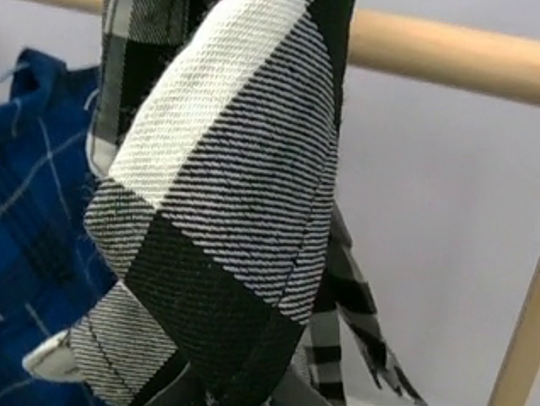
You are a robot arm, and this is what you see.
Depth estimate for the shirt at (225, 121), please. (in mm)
89 millimetres
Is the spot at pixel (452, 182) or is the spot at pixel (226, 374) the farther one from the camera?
The spot at pixel (452, 182)
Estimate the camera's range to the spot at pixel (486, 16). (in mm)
615 millimetres
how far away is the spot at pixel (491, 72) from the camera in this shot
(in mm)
305 millimetres
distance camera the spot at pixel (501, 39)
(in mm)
307 millimetres
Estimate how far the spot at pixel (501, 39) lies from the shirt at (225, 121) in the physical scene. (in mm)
252 millimetres
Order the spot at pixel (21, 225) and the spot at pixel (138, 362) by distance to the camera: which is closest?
The spot at pixel (138, 362)
